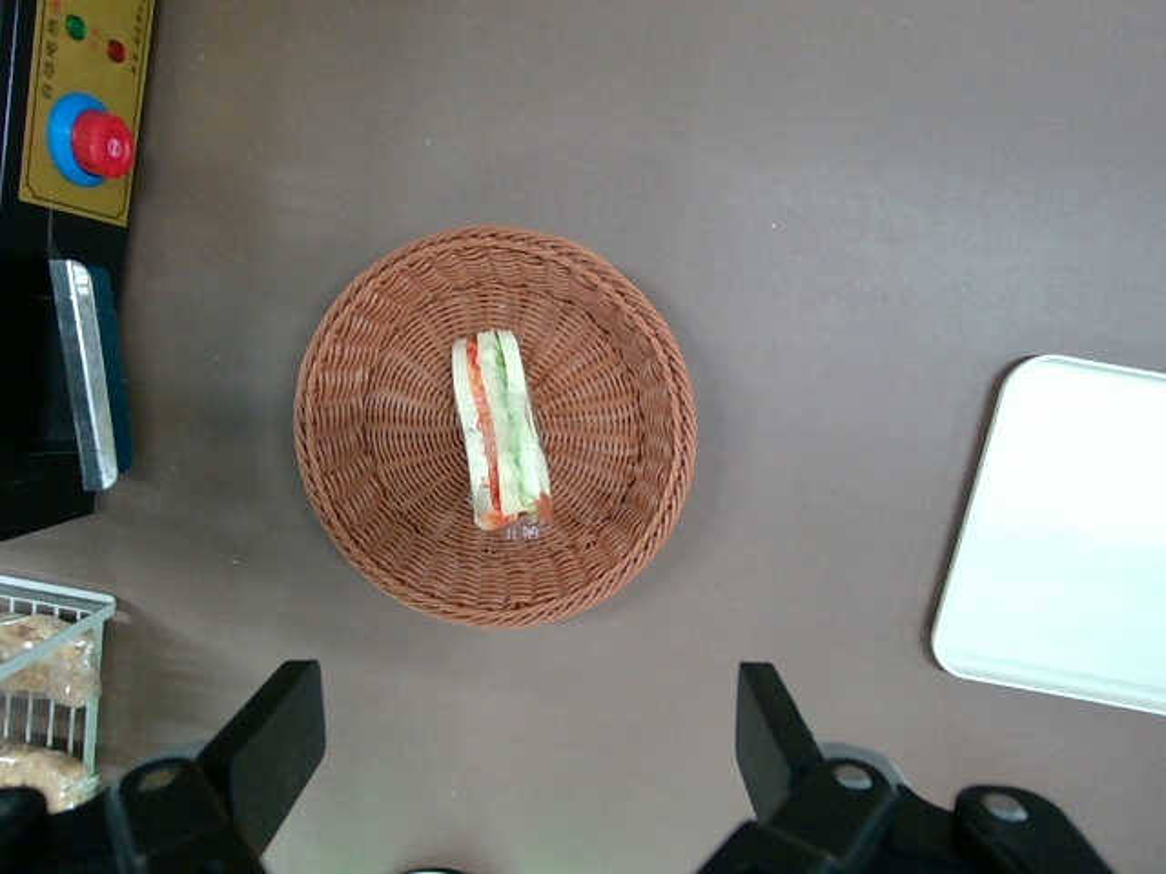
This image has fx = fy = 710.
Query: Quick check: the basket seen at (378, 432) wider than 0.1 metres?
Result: yes
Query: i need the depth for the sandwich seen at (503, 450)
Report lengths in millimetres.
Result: 484
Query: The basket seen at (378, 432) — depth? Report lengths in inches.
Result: 22.1
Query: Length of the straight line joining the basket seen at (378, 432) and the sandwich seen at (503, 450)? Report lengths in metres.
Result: 0.135
